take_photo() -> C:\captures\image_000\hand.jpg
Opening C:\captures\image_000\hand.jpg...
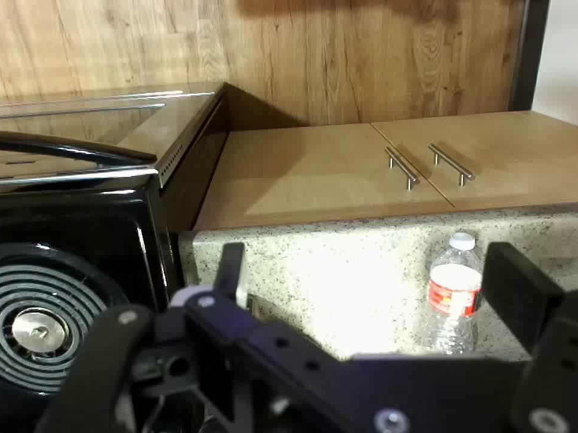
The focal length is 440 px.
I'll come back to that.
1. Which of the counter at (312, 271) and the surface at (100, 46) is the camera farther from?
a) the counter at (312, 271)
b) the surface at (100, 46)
b
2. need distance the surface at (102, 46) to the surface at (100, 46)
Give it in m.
0.006 m
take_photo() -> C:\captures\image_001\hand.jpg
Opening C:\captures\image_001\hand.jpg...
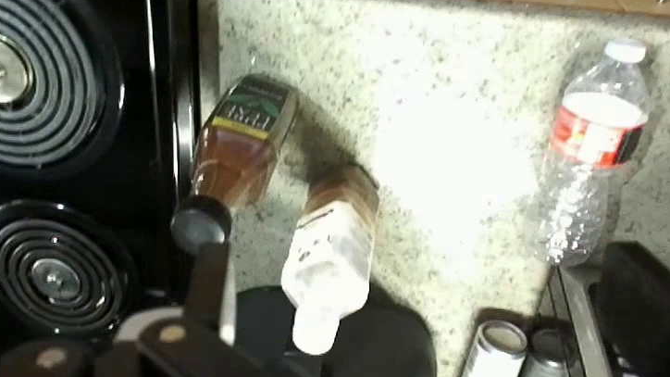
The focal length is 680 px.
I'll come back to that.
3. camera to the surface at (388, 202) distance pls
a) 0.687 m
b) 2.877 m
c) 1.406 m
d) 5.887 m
a
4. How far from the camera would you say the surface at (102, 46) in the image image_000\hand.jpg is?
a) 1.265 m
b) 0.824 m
a
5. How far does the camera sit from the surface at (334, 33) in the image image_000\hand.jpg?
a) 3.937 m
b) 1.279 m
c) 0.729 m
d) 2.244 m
b
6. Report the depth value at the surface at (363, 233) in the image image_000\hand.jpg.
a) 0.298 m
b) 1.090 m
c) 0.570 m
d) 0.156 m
c
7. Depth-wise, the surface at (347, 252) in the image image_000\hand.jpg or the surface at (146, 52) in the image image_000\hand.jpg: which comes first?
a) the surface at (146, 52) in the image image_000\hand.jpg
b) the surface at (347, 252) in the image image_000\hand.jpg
b
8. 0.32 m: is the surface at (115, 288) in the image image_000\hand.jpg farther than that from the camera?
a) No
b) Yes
b
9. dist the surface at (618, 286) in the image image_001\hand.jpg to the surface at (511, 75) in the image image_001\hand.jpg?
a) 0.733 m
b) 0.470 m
b
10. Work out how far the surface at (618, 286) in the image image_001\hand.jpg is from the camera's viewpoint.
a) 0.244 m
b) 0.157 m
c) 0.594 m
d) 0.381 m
b
